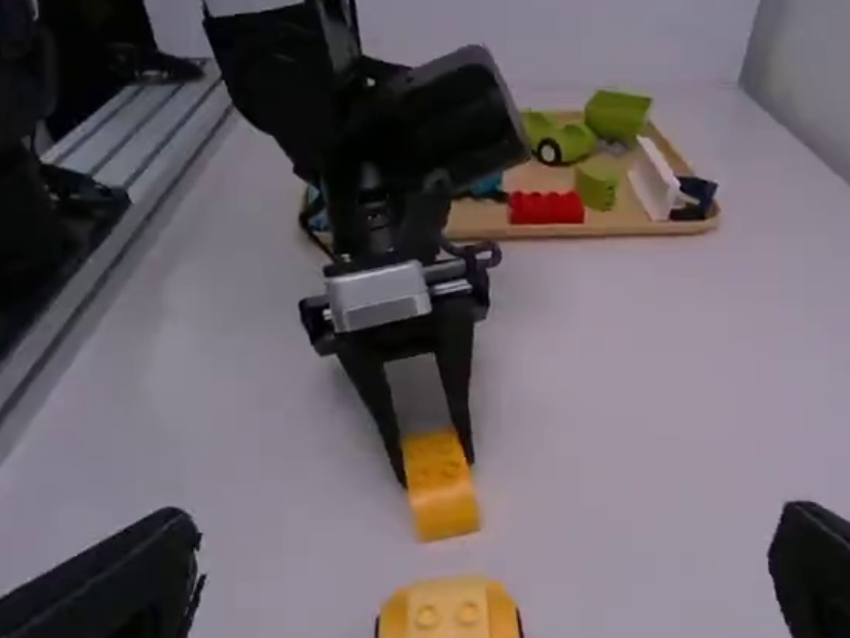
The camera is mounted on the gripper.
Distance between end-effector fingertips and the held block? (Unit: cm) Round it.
approx. 21 cm
